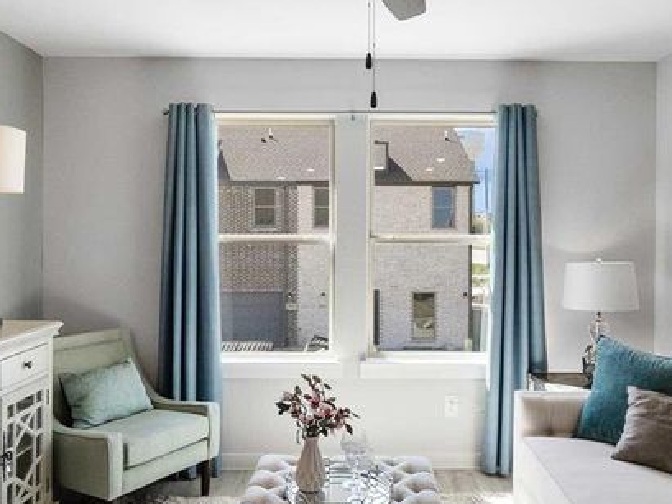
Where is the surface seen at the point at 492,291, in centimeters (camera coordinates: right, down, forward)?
(96, 24, 385)

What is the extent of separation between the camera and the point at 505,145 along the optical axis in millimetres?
3854

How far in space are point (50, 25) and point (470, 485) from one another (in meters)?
3.42

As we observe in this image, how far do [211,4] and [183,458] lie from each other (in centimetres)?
230

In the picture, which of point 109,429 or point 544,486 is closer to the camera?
point 544,486

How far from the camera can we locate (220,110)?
3984mm

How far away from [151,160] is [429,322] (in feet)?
6.72

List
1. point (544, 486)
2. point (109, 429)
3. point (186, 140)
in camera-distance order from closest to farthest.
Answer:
point (544, 486), point (109, 429), point (186, 140)

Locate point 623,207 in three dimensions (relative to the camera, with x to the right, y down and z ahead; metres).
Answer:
(1.83, -0.28, 3.96)

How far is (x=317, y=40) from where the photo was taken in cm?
359

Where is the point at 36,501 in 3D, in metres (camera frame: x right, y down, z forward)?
(-1.36, 1.14, 2.93)

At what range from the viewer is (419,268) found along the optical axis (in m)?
4.10

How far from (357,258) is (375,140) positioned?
78 cm

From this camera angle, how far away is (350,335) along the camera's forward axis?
4.00 metres

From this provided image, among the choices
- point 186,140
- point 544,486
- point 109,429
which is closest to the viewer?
point 544,486

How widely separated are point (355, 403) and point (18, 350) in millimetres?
1985

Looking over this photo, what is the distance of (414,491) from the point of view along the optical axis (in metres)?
2.44

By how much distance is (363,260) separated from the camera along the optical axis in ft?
13.1

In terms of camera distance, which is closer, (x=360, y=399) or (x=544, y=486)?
(x=544, y=486)

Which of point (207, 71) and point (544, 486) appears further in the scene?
point (207, 71)

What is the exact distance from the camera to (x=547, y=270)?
3967 mm

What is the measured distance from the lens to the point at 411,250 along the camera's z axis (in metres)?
4.09

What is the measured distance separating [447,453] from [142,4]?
10.1 ft
